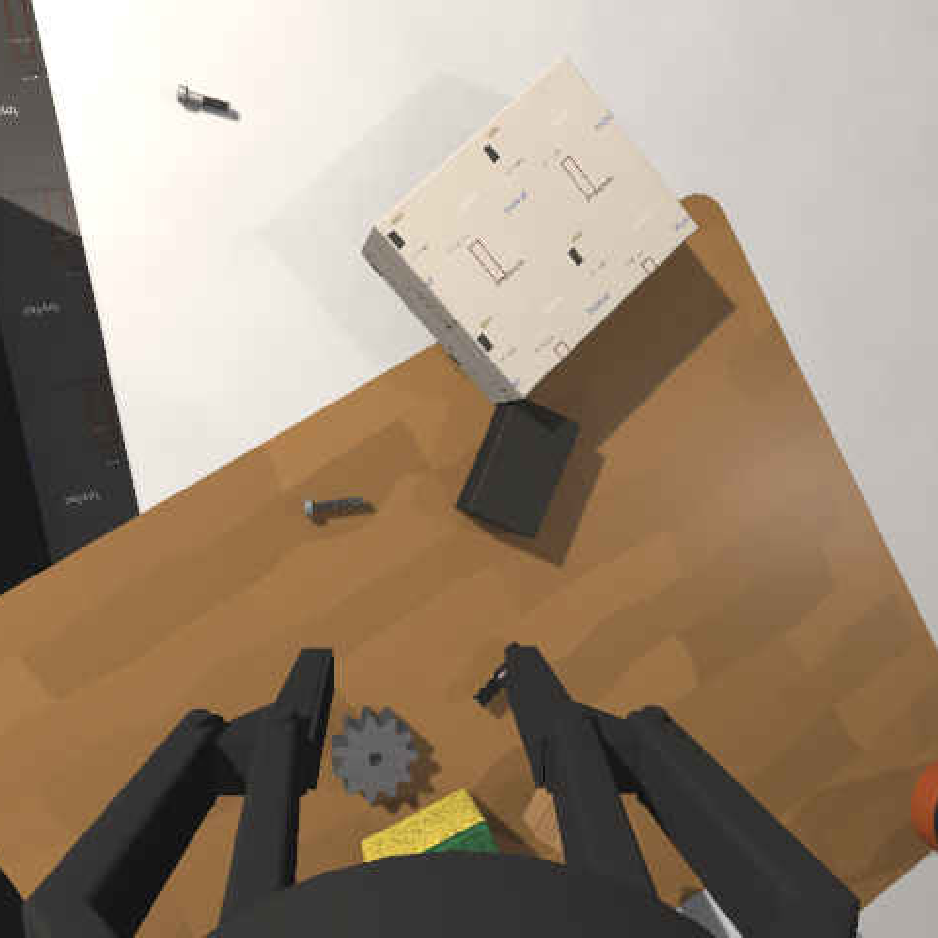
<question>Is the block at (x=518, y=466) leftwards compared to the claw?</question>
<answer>No</answer>
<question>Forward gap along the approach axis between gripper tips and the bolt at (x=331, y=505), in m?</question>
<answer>~0.183 m</answer>
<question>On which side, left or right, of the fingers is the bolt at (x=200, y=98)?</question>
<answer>Left</answer>
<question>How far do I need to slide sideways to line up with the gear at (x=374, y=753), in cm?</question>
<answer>Left: 1.7 cm</answer>
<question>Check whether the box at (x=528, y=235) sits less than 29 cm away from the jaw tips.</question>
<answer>Yes</answer>
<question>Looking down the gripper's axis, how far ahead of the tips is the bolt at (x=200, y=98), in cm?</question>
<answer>~19.9 cm</answer>
